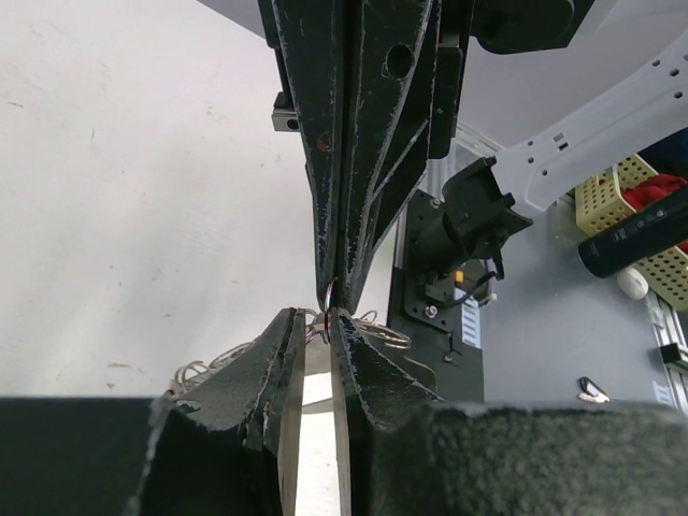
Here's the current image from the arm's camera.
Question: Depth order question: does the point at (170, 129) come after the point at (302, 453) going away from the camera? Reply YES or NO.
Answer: YES

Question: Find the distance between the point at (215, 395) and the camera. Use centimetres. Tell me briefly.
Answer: Roughly 7.8 cm from the viewpoint.

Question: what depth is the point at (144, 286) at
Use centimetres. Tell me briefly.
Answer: About 39.4 cm.

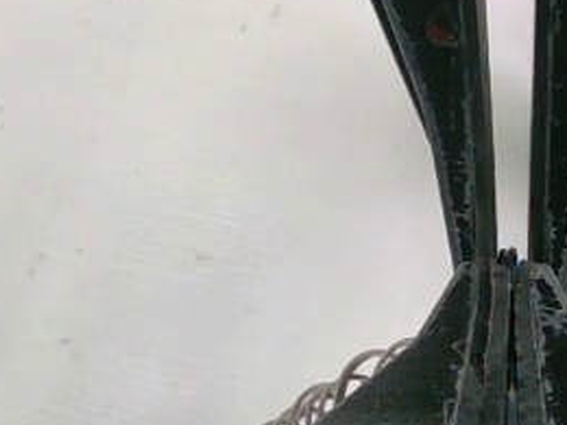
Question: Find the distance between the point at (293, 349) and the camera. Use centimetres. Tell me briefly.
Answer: Roughly 45.8 cm from the viewpoint.

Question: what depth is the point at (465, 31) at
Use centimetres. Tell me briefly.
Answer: About 13.8 cm.

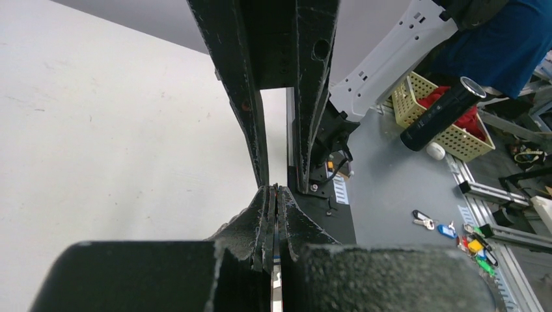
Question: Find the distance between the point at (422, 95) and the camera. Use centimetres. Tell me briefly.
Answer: Roughly 92.0 cm from the viewpoint.

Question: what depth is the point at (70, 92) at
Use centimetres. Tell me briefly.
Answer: About 46.6 cm.

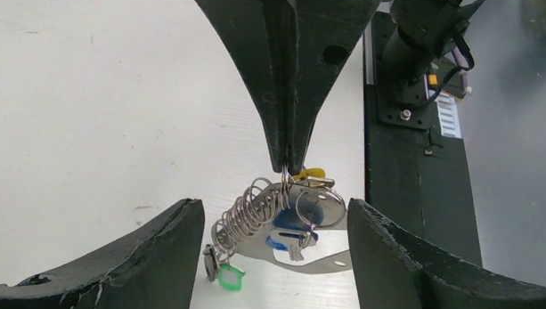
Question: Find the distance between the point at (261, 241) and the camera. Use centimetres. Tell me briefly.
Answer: Roughly 22.4 cm from the viewpoint.

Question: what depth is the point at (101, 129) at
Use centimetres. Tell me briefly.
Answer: About 42.0 cm.

